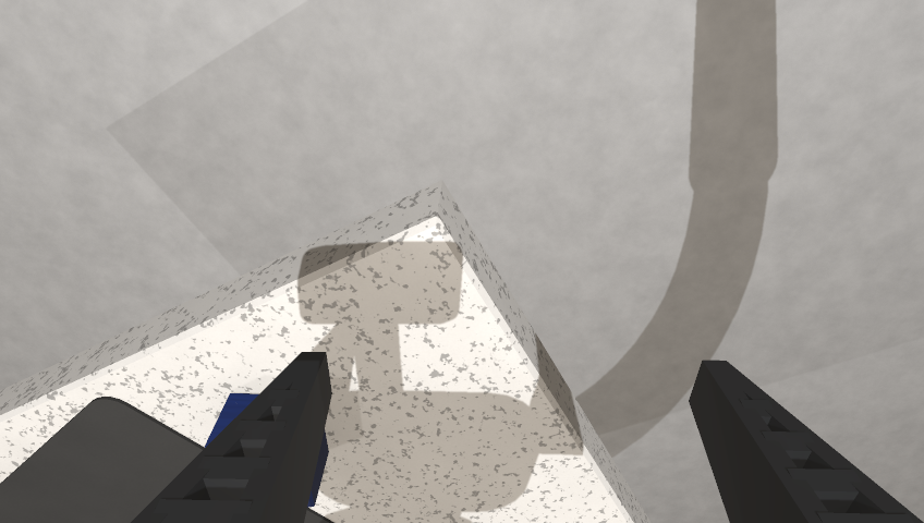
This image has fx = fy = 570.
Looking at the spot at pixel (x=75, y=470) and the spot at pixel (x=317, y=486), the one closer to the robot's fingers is the spot at pixel (x=317, y=486).
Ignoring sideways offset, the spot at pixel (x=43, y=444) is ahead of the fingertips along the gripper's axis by 85mm.
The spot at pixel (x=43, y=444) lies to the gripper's left.
